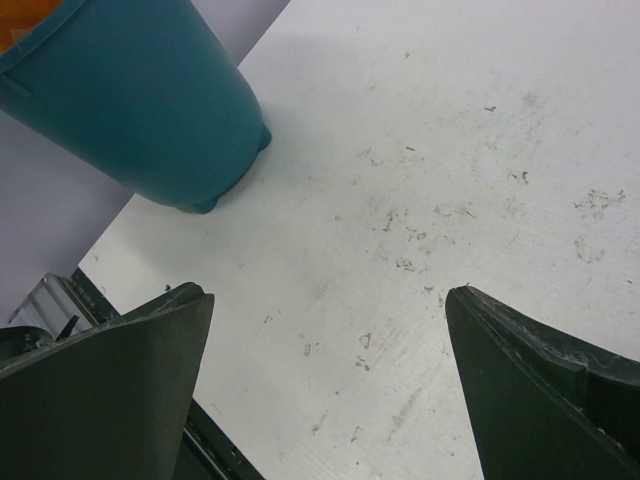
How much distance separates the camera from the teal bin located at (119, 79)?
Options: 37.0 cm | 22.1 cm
37.0 cm
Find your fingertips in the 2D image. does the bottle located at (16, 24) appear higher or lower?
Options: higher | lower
higher
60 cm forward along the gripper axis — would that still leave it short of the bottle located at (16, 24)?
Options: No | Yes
No
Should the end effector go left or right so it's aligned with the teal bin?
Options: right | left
left
